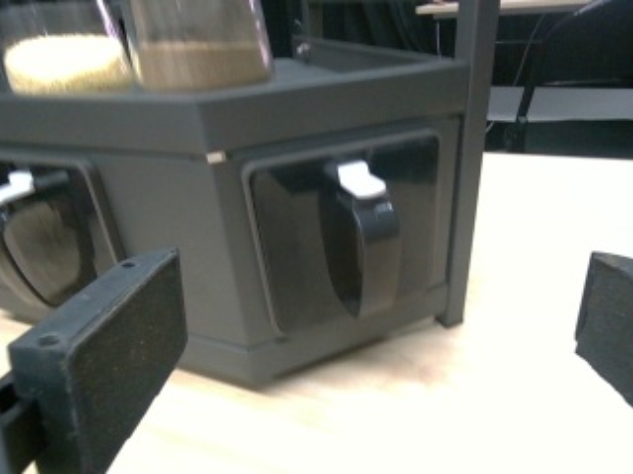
black lever position in the image = x=362, y=237
